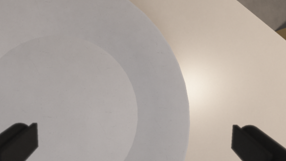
Operator: Pick the farther one: the point at (99, 99) or the point at (4, 10).
Robot: The point at (99, 99)
Operator: Pick the farther one: the plate at (85, 80) or the point at (222, 116).
Robot: The point at (222, 116)
Operator: Pick the farther one: the point at (101, 84) or the point at (6, 61).
Robot: The point at (101, 84)
Operator: Pick the farther one: the point at (280, 66) or the point at (66, 18).
Robot: The point at (280, 66)
